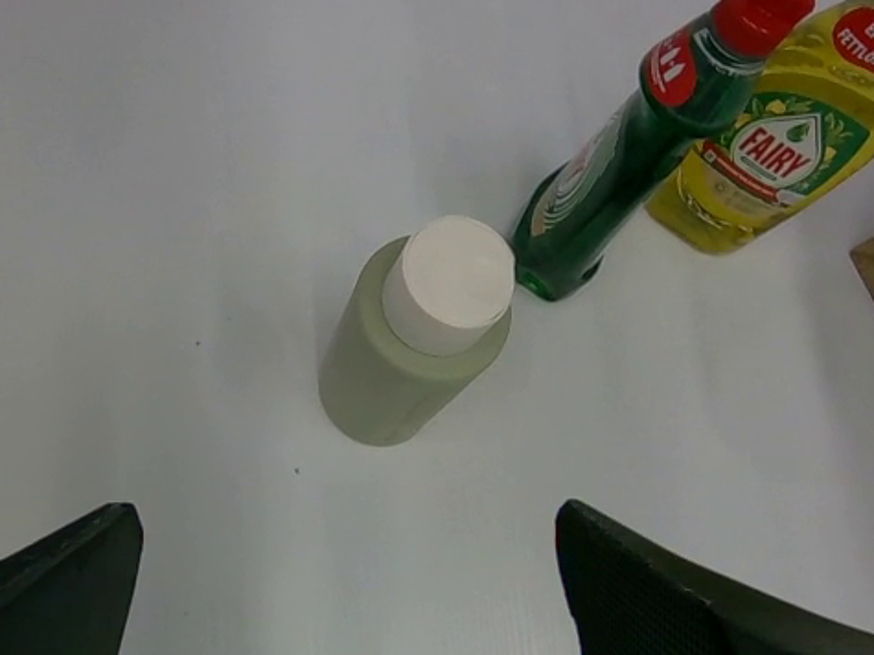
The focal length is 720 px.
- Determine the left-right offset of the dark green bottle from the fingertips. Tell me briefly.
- It's 14.9 cm to the right.
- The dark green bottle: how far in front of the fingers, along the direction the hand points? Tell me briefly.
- About 22.5 cm.
